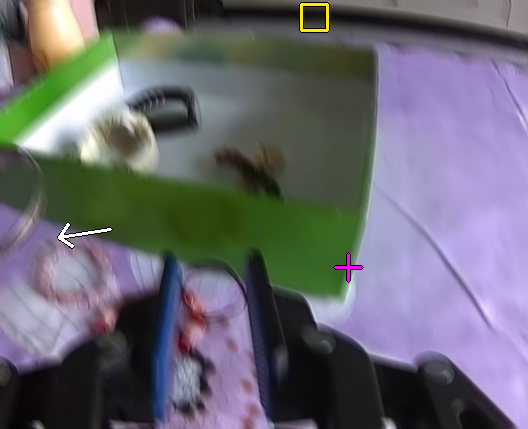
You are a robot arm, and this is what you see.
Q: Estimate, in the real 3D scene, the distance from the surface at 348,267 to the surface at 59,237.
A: 0.201 meters
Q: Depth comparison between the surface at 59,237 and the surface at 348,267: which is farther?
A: The surface at 59,237
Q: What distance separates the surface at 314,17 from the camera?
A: 1.718 meters
